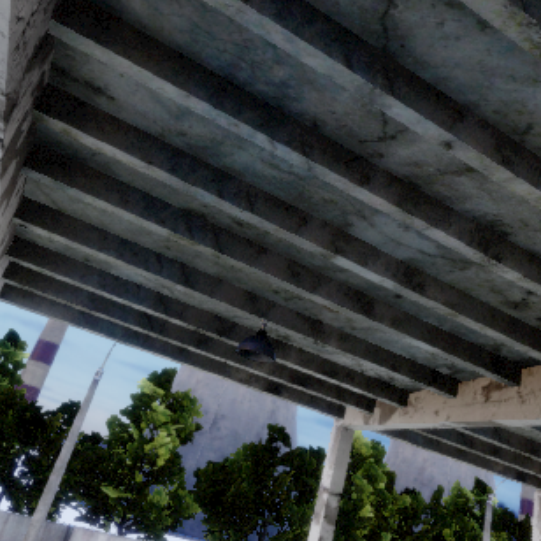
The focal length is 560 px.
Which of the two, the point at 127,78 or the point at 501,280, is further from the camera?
the point at 501,280

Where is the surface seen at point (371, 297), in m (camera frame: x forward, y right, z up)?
(6.90, 1.28, -0.33)

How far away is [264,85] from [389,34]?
3.79ft

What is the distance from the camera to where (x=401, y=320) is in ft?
23.0

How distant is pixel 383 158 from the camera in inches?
180

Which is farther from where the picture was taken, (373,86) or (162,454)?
(162,454)

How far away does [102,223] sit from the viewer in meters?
6.93

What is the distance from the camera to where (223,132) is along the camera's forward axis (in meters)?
4.84

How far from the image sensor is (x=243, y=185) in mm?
5384

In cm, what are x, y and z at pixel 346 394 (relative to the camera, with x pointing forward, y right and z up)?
(1045, 147, -228)

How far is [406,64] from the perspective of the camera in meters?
3.48

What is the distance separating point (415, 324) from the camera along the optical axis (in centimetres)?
708

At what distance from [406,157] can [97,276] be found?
17.0ft

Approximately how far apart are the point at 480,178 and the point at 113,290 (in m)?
5.54

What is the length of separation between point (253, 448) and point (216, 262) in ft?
63.5

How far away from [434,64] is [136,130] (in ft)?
9.08

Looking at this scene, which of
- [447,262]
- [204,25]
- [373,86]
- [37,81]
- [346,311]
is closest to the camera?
[373,86]

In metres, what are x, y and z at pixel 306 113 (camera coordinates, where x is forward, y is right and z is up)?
(4.33, 0.30, 1.23)

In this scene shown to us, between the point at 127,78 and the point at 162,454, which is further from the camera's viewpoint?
the point at 162,454

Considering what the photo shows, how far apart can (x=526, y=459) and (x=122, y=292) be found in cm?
928

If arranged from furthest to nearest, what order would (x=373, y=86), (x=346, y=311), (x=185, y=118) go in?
(x=346, y=311) > (x=185, y=118) > (x=373, y=86)

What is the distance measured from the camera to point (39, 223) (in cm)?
677

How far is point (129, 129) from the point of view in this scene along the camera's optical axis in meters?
5.05
